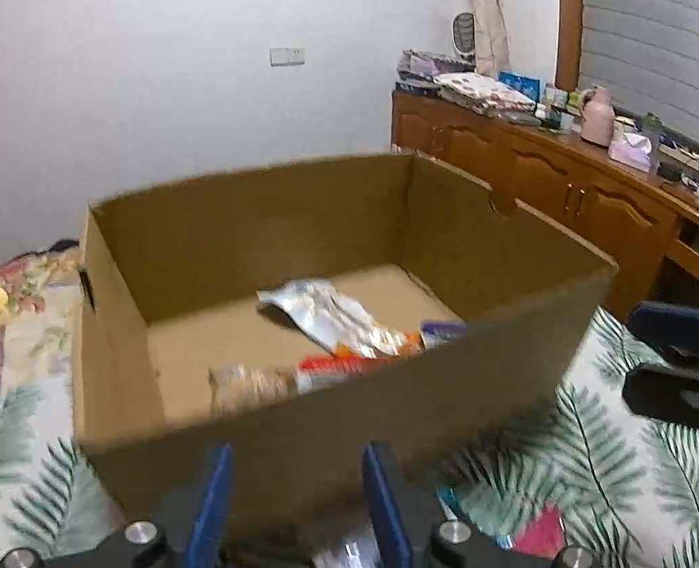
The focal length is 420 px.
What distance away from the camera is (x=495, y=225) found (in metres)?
0.334

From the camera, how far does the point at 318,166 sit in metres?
0.364

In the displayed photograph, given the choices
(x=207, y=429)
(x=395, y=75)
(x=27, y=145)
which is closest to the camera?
(x=207, y=429)

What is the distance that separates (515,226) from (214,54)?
5.809ft

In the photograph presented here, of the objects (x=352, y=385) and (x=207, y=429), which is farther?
(x=352, y=385)

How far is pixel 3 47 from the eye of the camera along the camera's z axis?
105.3 centimetres

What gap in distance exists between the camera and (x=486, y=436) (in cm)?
27.2

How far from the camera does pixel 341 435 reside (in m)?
0.168

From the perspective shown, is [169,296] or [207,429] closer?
[207,429]

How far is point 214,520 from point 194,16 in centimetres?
195.0

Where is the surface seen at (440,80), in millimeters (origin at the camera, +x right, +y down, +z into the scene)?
(434, -941, 1749)

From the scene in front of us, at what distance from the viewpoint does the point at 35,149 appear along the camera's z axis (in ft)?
4.471

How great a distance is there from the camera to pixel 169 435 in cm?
11.9

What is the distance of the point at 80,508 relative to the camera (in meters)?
0.194

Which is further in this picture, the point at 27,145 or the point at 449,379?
the point at 27,145

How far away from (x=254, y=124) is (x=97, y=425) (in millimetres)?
1976

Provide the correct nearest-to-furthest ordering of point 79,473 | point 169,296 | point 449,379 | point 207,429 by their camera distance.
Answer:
1. point 207,429
2. point 449,379
3. point 79,473
4. point 169,296

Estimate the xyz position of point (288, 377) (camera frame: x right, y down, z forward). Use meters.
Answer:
(-0.044, 0.066, 0.291)

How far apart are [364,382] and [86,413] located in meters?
0.102

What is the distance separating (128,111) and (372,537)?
1.874 m

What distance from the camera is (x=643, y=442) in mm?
267

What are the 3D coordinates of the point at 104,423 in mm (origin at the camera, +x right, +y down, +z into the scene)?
(-94, 52, 136)

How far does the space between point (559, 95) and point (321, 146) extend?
1.228m
